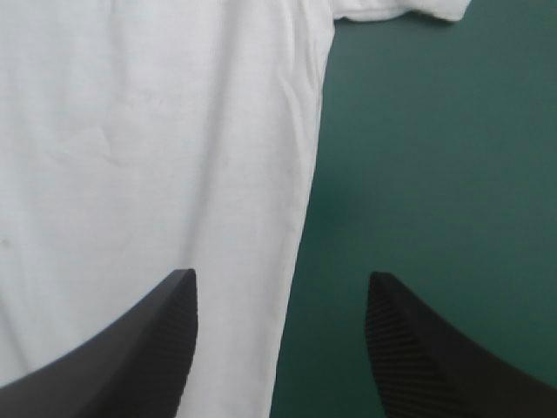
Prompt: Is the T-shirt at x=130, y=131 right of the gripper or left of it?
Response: left

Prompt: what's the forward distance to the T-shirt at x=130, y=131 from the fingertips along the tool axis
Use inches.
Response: About 4 inches.

